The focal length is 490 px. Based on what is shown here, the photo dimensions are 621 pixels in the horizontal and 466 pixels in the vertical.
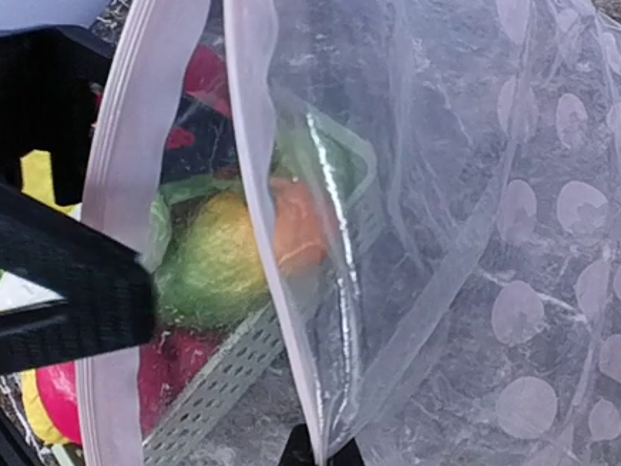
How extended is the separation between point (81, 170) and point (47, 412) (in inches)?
6.06

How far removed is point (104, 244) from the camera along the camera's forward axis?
72 mm

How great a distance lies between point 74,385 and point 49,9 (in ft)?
2.056

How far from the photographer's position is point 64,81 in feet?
0.480

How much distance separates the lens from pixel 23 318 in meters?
0.073

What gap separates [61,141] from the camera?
156mm

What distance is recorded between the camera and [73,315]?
0.073 metres

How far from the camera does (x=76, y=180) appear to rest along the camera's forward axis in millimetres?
162

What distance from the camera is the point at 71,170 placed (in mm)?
161

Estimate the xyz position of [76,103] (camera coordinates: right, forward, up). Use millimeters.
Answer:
(-81, 150, 43)

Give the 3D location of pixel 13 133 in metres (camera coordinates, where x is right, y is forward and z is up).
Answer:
(-0.102, 0.144, 0.032)

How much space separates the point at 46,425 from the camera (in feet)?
0.857

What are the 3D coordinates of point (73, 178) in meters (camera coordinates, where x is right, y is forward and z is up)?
(-0.086, 0.162, 0.018)

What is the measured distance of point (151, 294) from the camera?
0.076m
